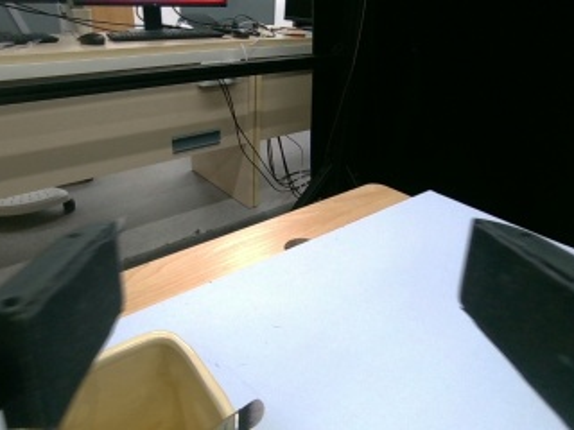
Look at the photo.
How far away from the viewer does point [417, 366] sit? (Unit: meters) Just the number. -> 0.331
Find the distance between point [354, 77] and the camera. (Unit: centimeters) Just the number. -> 142.8
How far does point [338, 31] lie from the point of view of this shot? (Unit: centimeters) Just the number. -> 138.4
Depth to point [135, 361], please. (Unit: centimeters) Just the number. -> 19.5
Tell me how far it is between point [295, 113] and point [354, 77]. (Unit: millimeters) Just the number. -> 422
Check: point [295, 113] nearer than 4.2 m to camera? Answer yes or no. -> Yes
